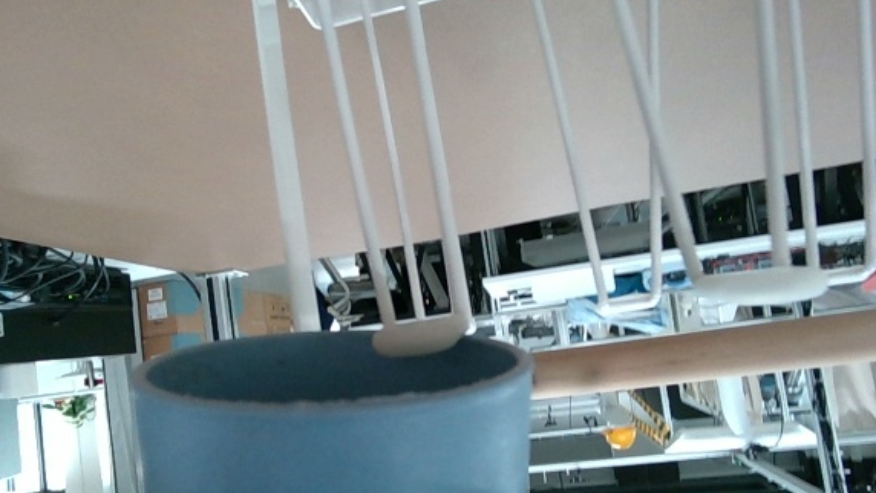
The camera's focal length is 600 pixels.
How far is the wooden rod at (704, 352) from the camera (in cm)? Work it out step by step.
Actual size ≈ 1.3 cm
Endpoints: (702, 331), (707, 378)
Apparent size = √((707 − 702)² + (378 − 331)²) = 47 px
Distance from the camera = focal length × actual size ÷ apparent size = 600 × 1.3 ÷ 47 = 16.6 cm
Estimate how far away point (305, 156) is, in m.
0.456
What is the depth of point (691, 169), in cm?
65.3
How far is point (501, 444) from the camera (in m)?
0.094
